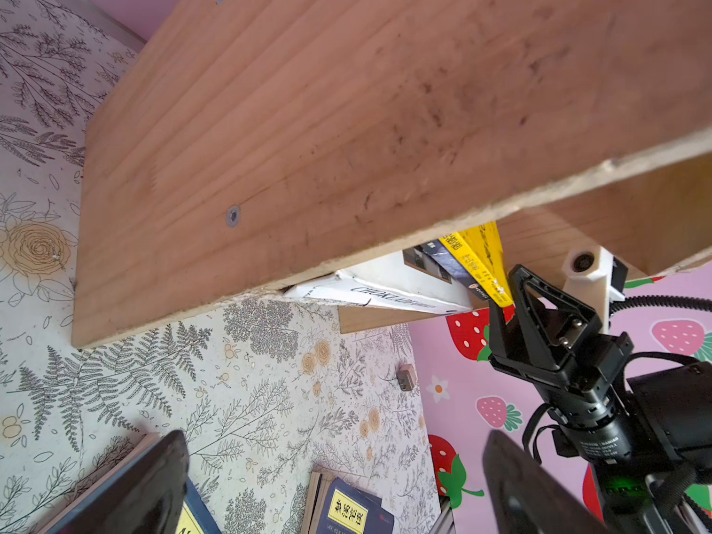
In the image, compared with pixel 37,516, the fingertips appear higher.
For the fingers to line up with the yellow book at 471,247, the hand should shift 0.096 meters right.
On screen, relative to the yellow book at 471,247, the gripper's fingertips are lower.
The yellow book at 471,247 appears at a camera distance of 0.220 meters.
